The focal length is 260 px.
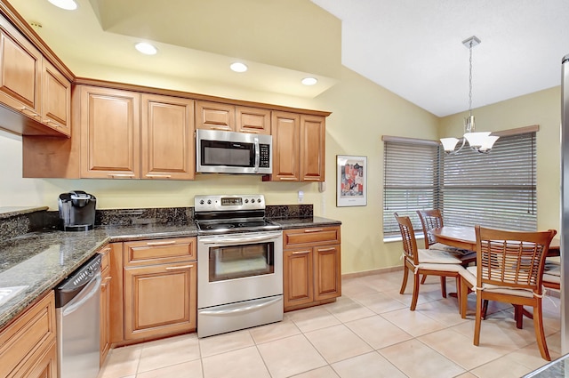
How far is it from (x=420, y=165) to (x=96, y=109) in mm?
4453

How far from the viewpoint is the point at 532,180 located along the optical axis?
10.8 feet

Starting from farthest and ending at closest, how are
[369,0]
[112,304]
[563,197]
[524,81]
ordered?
[524,81], [369,0], [112,304], [563,197]

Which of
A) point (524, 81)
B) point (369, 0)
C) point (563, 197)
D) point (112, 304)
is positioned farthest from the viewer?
point (524, 81)

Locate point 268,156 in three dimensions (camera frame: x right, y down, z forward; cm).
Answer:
(-18, -35, 285)

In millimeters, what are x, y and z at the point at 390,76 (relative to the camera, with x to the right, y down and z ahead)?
(1491, -1585, 3629)

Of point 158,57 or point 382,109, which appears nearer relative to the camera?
point 158,57

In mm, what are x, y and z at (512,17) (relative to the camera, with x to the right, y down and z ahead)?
(2067, -1556, 2344)

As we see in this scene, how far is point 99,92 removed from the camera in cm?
226

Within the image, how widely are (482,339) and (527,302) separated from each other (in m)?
0.50

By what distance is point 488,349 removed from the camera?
212cm

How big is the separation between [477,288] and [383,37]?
2.72m

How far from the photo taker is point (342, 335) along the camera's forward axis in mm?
2324

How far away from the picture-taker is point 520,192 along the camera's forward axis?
340 cm

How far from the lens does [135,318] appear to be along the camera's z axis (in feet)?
6.94

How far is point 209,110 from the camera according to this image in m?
2.63

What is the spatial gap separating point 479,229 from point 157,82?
3.29m

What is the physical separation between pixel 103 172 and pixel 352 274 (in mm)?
3295

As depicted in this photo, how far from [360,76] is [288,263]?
2.87 metres

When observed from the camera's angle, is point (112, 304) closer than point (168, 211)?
Yes

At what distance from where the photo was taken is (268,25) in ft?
8.25

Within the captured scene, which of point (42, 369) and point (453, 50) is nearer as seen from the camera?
point (42, 369)

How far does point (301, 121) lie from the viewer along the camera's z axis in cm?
306
